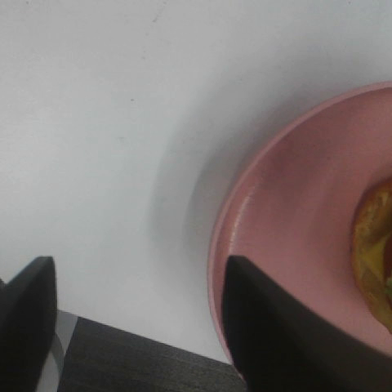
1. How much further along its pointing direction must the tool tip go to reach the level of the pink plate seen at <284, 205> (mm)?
Roughly 128 millimeters
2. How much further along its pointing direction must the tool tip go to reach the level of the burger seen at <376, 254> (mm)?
Roughly 111 millimeters
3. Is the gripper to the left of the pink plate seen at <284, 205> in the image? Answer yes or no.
Yes
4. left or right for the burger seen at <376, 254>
Right
